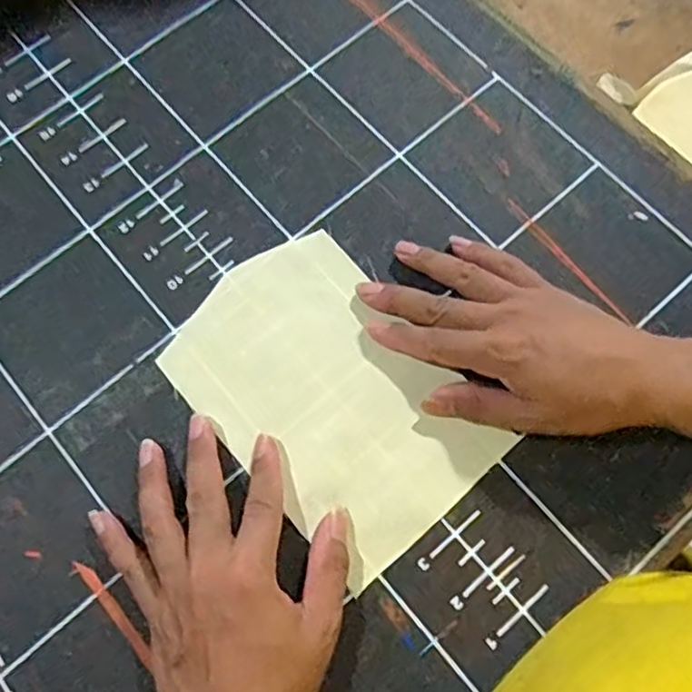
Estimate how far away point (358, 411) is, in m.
0.414
